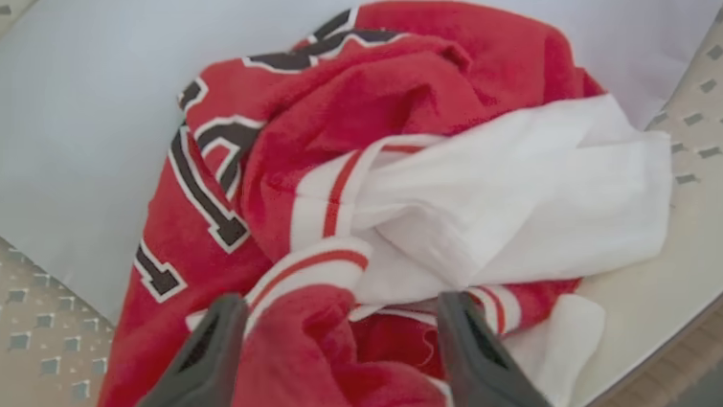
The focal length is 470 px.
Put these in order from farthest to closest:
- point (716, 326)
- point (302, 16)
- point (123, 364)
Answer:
point (302, 16), point (123, 364), point (716, 326)

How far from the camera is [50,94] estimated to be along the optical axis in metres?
0.173

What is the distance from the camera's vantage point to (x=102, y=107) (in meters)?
0.179

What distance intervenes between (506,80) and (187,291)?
133 mm

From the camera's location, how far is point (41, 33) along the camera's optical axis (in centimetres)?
17.4

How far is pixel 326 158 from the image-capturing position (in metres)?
0.157

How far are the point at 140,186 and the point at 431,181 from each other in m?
0.114

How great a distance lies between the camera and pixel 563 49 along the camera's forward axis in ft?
0.606

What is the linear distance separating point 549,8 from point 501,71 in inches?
2.48

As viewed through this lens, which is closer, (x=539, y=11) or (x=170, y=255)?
(x=170, y=255)

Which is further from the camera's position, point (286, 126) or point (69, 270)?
point (69, 270)

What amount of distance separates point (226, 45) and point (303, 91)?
0.168ft

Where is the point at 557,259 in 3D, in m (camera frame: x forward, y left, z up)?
(0.149, -0.061, -0.018)

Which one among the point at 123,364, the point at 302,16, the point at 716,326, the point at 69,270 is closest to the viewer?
the point at 716,326

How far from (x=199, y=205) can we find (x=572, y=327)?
128 millimetres

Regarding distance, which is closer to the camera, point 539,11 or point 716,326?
point 716,326

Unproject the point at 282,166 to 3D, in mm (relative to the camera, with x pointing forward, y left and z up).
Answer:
(152, 26, 12)

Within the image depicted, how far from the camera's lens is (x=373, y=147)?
0.471 feet

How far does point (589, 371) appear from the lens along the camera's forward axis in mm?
136

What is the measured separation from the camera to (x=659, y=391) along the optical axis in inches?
4.75

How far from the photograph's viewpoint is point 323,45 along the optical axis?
0.178 metres

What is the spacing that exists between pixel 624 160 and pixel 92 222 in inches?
7.55

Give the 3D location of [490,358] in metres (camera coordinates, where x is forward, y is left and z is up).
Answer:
(0.085, -0.024, -0.029)
